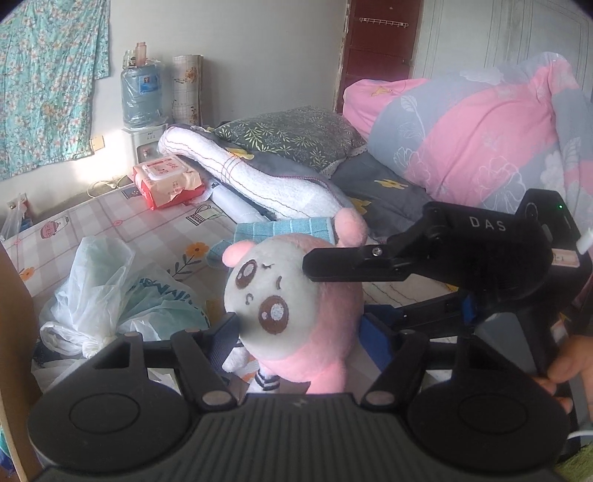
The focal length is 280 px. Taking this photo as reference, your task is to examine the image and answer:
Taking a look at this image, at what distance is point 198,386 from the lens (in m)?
0.06

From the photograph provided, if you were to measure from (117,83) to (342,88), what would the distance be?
2.31 m

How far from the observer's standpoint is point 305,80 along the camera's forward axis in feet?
7.76

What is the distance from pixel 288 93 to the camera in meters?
2.32

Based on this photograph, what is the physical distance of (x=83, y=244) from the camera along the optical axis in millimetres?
240

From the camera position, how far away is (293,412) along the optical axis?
2.19 inches

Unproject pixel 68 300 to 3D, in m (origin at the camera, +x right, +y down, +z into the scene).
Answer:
(-0.205, 0.041, 0.181)

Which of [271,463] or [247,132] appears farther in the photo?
[247,132]

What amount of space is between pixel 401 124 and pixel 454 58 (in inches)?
87.01

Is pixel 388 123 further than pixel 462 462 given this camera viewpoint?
Yes

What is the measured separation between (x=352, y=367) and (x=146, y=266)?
0.26 m

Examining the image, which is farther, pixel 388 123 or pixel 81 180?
pixel 81 180

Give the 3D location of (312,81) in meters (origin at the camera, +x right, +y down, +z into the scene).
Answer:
(0.143, -1.764, 2.430)

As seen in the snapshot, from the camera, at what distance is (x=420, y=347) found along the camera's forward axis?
0.09 meters

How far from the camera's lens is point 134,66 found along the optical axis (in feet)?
3.76

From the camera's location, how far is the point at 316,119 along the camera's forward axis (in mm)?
740

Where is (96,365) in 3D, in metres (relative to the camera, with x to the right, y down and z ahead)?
(-0.064, 0.035, 0.065)

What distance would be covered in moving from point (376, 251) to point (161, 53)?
203.2cm

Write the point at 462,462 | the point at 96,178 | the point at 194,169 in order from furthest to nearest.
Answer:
the point at 96,178
the point at 194,169
the point at 462,462

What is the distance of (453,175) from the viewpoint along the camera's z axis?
18.59 inches

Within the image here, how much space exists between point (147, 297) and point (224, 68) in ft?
7.05

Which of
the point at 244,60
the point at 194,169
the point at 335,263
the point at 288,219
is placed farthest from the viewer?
the point at 244,60

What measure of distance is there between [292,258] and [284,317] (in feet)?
0.11
